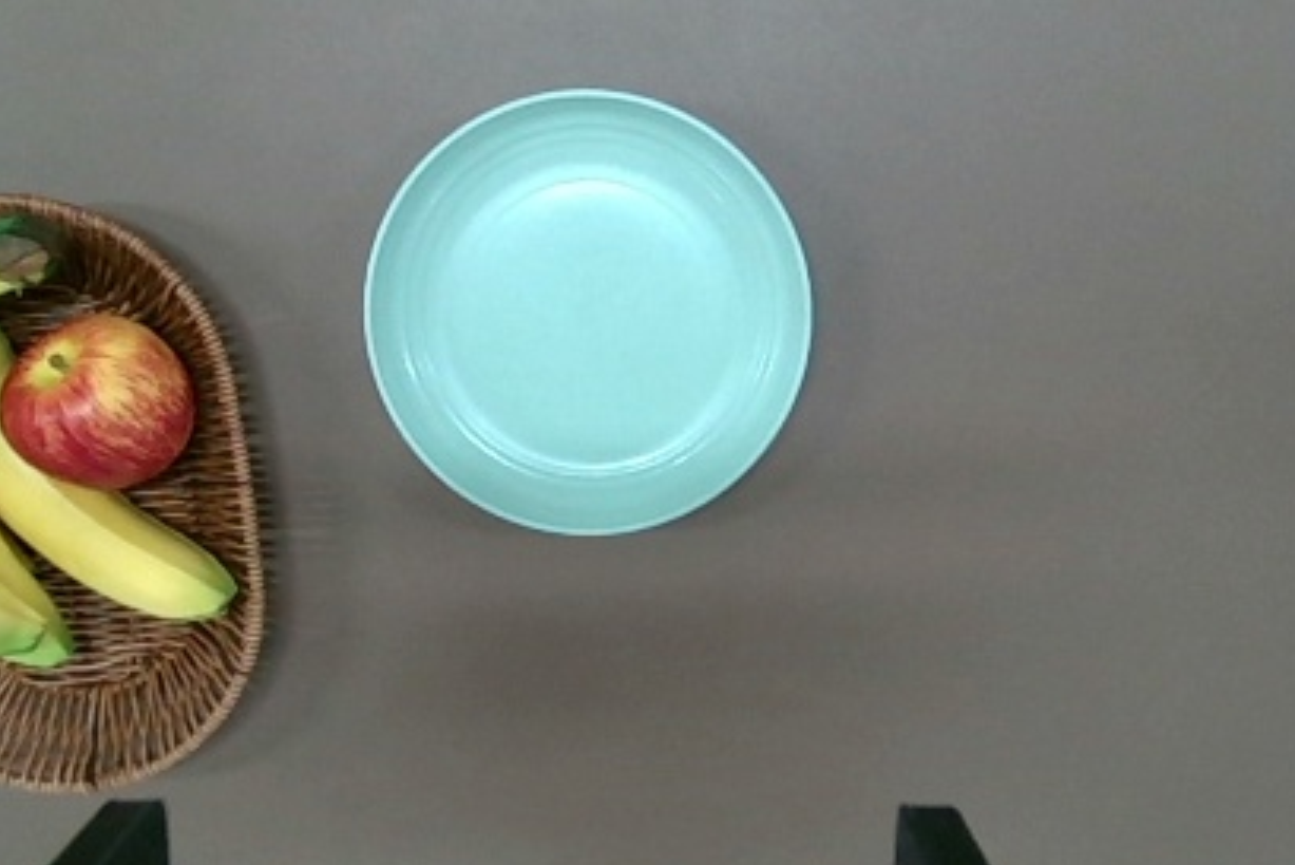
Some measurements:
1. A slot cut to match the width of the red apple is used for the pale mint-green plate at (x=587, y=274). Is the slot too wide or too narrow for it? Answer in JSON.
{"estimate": "too narrow"}
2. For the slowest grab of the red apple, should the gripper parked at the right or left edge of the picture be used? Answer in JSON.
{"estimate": "right"}
